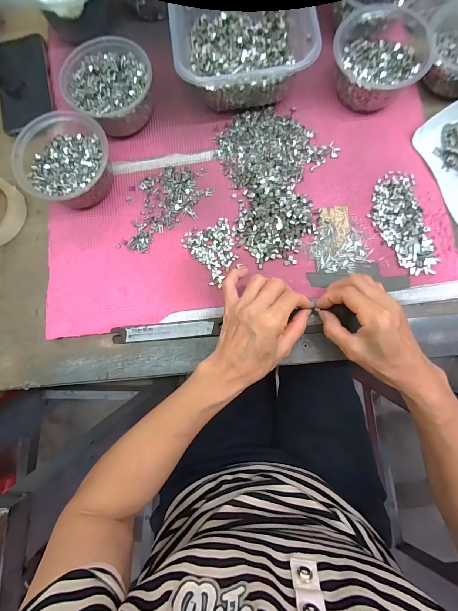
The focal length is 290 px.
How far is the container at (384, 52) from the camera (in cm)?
38.2
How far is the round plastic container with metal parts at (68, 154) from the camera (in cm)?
38.1
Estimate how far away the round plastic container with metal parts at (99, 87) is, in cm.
39.7
